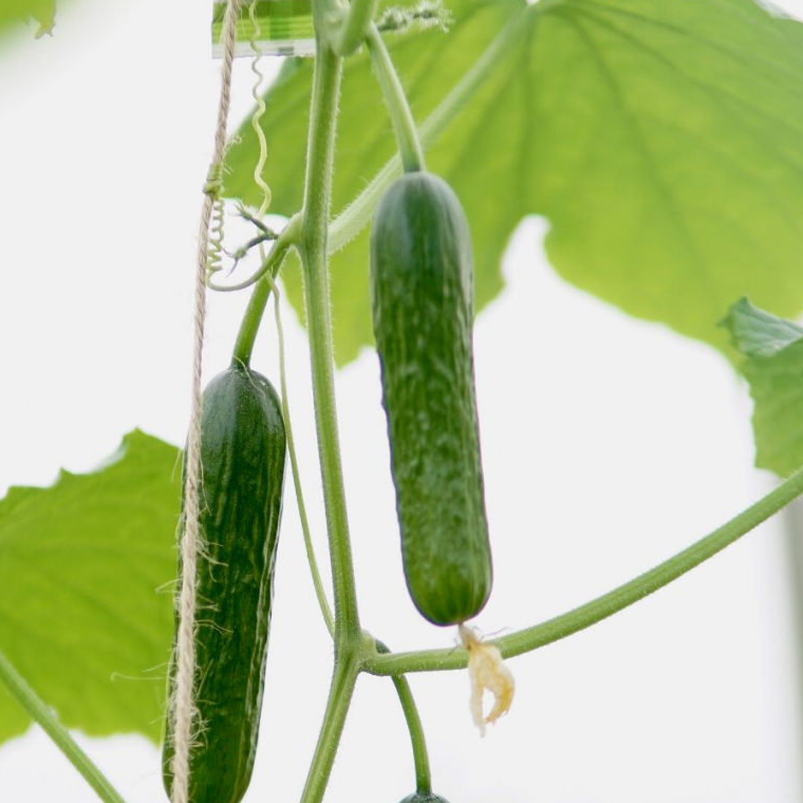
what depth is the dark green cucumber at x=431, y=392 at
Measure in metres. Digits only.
0.626
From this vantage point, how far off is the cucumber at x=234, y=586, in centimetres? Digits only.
68.8
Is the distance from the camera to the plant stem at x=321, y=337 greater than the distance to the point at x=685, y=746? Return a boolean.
False
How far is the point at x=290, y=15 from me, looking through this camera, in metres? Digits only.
0.709
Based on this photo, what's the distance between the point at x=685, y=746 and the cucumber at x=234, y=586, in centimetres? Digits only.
185.0
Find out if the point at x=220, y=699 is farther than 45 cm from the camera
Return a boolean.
True
